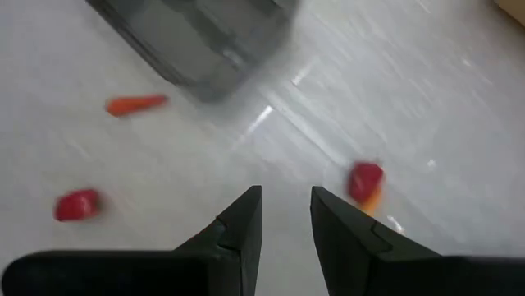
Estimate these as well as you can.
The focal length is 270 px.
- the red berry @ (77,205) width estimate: 1 in
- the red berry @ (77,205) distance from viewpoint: 9 in
